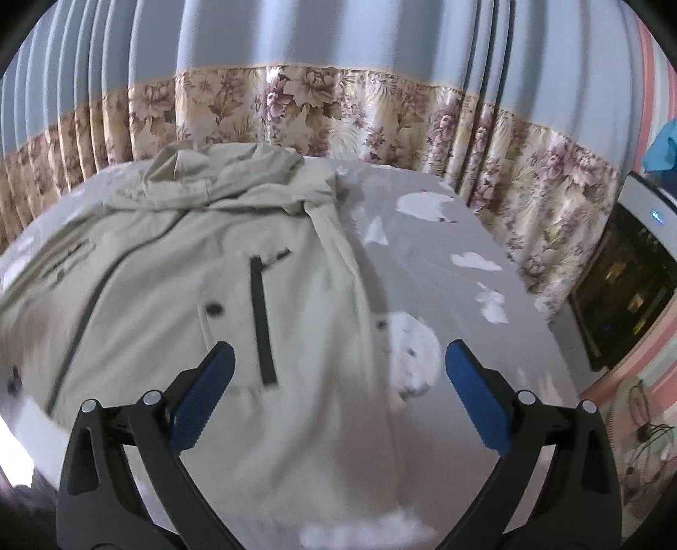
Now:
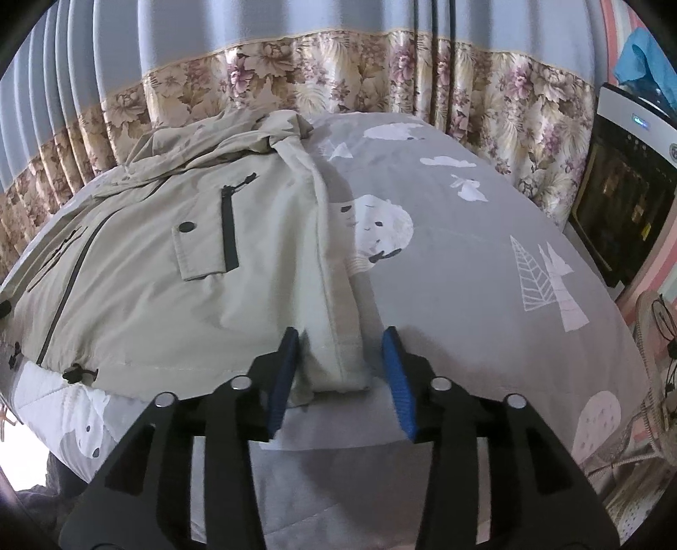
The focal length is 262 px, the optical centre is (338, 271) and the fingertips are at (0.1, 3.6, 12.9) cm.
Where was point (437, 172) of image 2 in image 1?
[466, 278]
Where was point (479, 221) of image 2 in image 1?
[497, 350]
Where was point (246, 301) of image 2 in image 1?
[290, 441]
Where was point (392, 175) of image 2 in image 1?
[425, 280]
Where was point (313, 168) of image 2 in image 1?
[355, 270]
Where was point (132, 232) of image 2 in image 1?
[150, 292]
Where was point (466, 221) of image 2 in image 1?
[486, 349]
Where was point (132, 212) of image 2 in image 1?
[150, 264]
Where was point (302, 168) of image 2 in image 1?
[343, 265]
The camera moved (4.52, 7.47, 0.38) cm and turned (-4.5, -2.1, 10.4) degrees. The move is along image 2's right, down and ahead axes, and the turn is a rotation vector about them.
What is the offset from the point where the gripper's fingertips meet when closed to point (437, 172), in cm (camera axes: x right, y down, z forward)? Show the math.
Match in image 1: (466, 278)
Lens distortion: too large to triangulate
Depth ≈ 27.4 cm
Right of the camera ≈ 11.5 cm
Down from the camera ≈ -11.5 cm
Offset = (right, down, depth) - fingertips = (11.5, -11.5, 27.4) - (0.1, 3.6, 12.9) = (11.4, -15.1, 14.5) cm
Between the fingers? no
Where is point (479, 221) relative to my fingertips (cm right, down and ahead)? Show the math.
Match in image 1: (497, 350)
Lens distortion: too large to triangulate
Depth ≈ 20.1 cm
Right of the camera ≈ 12.3 cm
Down from the camera ≈ -4.3 cm
Offset = (right, down, depth) - fingertips = (12.3, -4.3, 20.1) - (0.1, 3.6, 12.9) = (12.2, -7.9, 7.2) cm
Between the fingers? no
